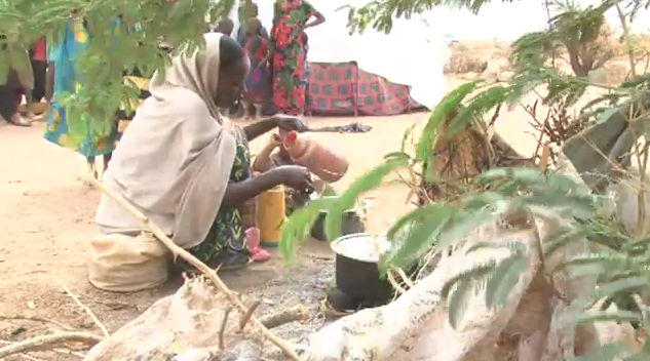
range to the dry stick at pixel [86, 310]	4.50 m.
